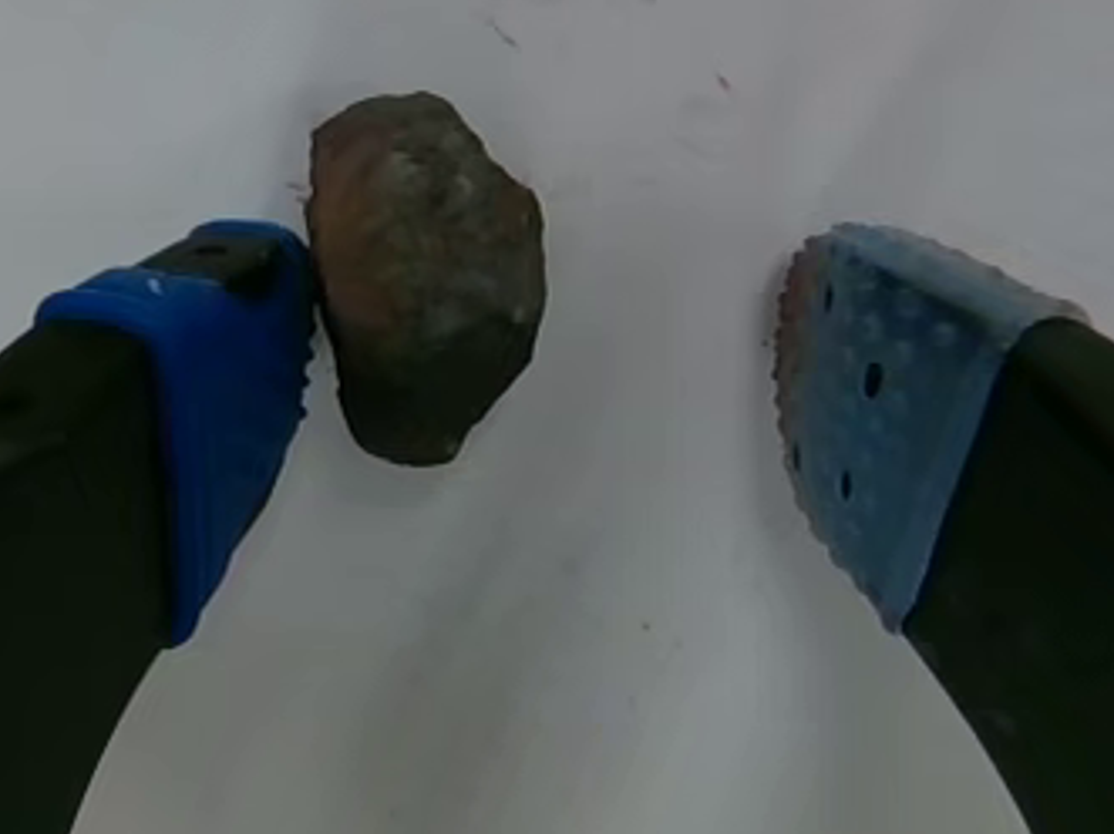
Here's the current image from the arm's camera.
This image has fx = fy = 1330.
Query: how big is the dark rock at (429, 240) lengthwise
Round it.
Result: 1 inch
